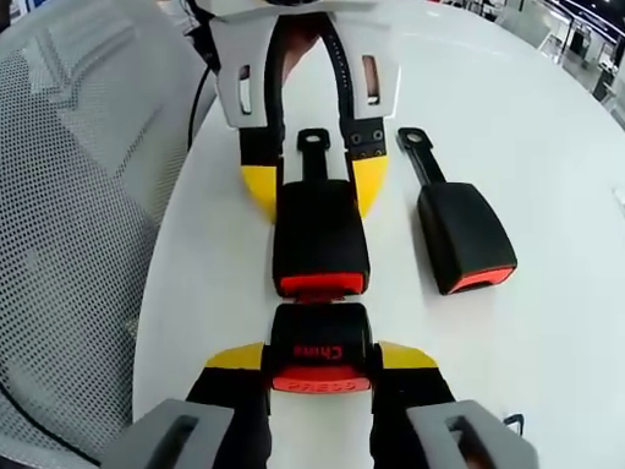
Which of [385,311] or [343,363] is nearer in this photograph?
[343,363]

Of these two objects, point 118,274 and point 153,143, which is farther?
point 153,143

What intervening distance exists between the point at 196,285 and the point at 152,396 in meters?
0.083

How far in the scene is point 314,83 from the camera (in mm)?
288

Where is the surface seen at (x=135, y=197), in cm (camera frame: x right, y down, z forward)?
(-14.9, -3.1, 18.0)

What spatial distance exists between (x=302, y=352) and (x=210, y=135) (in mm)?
228

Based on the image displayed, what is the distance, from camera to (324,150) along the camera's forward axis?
207mm

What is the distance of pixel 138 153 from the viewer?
18.5 cm

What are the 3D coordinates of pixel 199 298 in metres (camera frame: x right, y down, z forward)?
(-0.073, 0.041, 0.153)

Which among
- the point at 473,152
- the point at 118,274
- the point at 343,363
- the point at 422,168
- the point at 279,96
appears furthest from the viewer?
the point at 473,152

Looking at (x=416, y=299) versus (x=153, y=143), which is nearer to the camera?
(x=416, y=299)

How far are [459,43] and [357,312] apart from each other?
71.0cm

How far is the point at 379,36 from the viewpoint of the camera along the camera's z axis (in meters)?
0.106

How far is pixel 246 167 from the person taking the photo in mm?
150

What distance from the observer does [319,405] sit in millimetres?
118

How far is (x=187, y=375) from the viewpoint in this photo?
0.126 metres

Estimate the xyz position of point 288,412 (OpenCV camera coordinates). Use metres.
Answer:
(-0.013, 0.096, 0.116)

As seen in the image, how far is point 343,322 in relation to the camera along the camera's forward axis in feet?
0.393

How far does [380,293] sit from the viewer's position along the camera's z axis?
151 mm

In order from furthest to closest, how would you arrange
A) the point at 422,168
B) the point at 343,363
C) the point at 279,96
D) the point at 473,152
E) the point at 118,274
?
the point at 473,152 > the point at 422,168 > the point at 118,274 > the point at 279,96 > the point at 343,363

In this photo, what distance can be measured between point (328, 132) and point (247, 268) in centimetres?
13.7

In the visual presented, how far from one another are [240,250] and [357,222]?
8.0cm

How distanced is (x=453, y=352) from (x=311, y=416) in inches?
3.57
